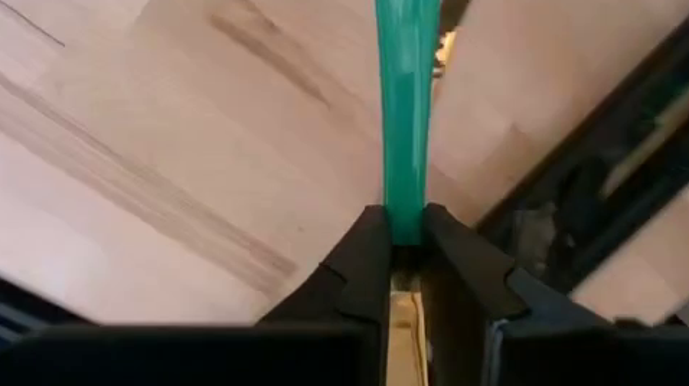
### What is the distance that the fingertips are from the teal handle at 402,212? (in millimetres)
15mm.

